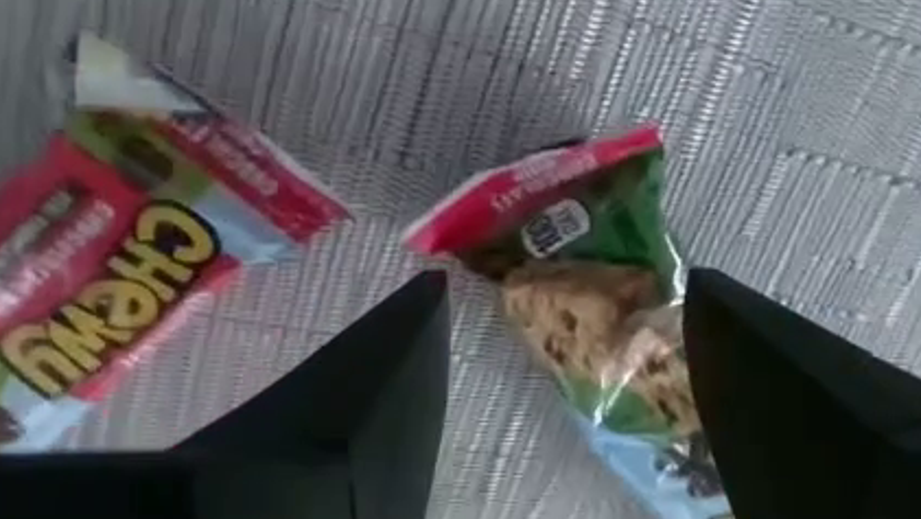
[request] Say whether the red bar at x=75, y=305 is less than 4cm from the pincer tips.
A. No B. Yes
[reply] A.
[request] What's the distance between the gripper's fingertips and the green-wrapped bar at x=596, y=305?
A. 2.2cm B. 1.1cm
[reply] B.
